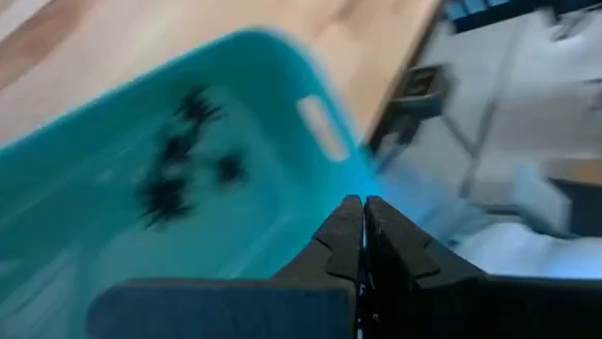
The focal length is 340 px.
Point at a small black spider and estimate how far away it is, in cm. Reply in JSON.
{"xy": [231, 173], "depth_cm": 23.2}
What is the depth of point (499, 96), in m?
2.342
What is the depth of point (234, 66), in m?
0.194
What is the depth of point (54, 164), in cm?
15.8
